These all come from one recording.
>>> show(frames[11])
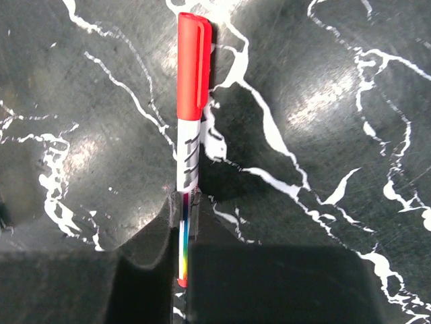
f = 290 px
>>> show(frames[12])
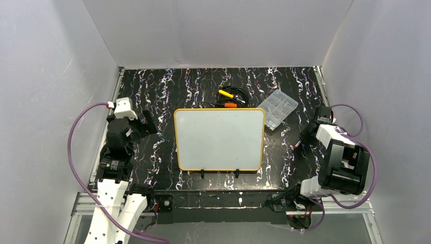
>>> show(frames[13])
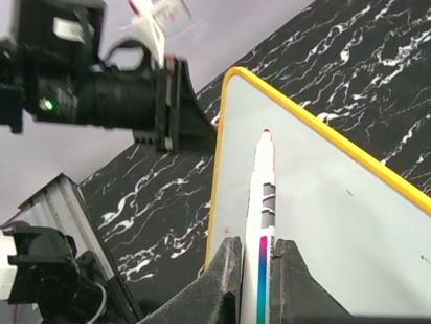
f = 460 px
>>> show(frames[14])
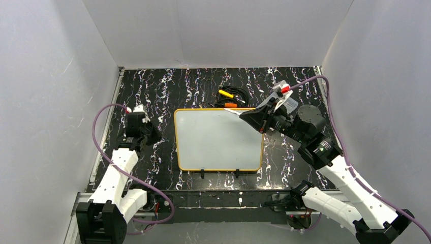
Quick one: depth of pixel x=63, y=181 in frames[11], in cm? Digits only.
16.0
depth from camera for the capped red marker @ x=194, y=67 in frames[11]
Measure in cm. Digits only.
11.6
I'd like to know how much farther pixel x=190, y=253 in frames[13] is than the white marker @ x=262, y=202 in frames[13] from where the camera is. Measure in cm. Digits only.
44.8
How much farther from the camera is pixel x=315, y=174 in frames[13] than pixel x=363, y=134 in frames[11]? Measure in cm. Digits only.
17.4
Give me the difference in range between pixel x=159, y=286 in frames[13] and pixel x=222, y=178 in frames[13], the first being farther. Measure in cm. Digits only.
15.9
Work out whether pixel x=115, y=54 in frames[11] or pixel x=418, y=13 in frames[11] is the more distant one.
pixel x=115, y=54 in frames[11]
